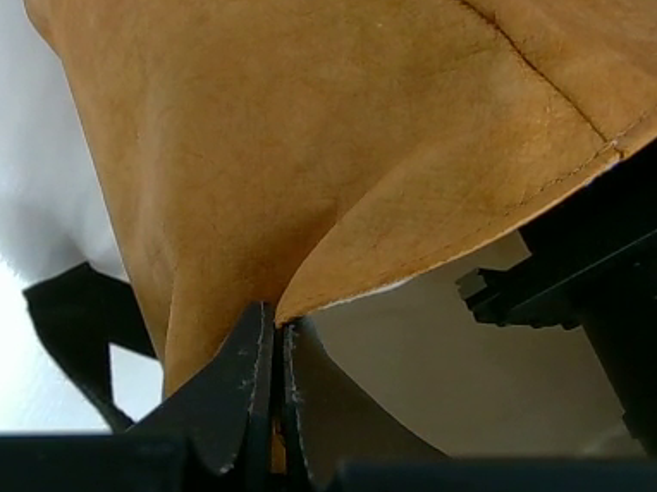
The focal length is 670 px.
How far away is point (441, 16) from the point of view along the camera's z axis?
14.3 cm

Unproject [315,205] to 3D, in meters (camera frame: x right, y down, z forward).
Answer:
(-0.003, -0.009, 0.151)

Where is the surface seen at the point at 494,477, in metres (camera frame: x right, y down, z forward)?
(0.008, 0.012, 0.035)

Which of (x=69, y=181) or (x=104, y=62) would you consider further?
(x=69, y=181)

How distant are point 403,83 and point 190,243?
62mm

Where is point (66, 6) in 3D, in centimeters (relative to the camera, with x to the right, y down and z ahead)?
(-8.9, -8.2, 21.9)

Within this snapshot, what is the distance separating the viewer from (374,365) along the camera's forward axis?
334 mm

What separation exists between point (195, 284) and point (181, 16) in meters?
0.07

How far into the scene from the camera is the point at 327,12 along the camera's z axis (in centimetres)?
15.7

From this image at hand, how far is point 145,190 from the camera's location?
0.18m

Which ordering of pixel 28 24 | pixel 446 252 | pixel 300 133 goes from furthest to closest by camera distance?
pixel 28 24
pixel 300 133
pixel 446 252

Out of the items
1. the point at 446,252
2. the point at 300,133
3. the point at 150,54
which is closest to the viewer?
the point at 446,252

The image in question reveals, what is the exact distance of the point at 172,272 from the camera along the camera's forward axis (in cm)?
16.6

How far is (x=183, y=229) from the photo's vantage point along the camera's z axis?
163 millimetres

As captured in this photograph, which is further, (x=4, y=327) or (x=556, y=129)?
(x=4, y=327)

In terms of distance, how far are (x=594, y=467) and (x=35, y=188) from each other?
31.2cm

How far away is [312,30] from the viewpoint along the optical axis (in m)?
0.16

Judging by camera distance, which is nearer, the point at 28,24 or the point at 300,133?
the point at 300,133

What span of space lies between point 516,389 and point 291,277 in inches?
7.51

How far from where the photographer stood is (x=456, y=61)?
14.1 cm

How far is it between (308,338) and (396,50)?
0.219ft

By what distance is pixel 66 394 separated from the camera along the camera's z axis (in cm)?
35.1

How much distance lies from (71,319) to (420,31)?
9.24 inches
